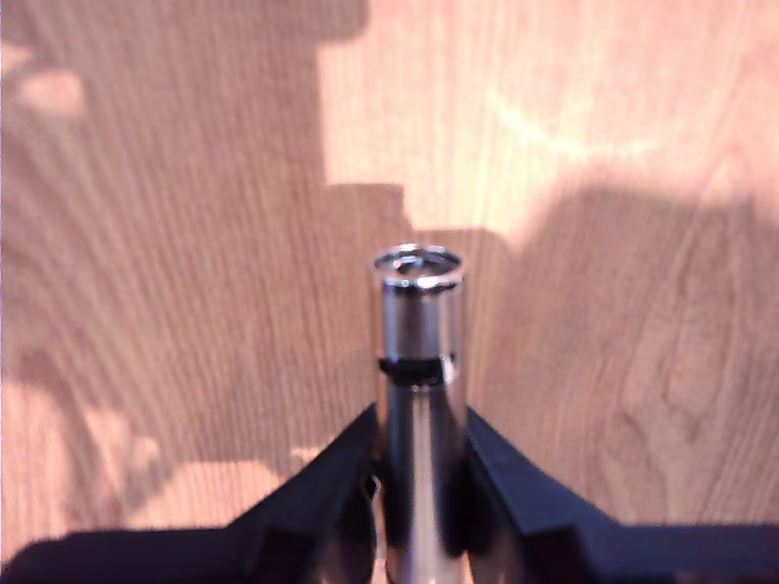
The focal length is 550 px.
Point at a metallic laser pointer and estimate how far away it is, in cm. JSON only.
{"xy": [418, 279], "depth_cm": 8.1}
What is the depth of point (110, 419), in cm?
14.9
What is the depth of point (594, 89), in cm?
11.7
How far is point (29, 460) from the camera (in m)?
0.15
